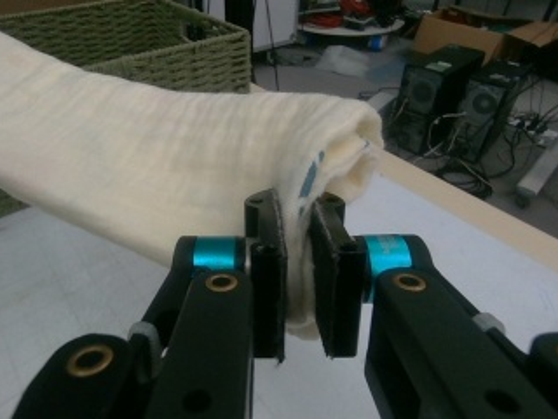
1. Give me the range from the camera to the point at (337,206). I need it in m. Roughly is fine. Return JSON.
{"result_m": 0.1}
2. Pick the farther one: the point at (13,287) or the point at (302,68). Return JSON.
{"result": "point at (302,68)"}
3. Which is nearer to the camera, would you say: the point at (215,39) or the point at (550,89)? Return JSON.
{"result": "point at (215,39)"}
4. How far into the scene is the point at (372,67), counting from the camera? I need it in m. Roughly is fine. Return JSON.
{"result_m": 2.5}
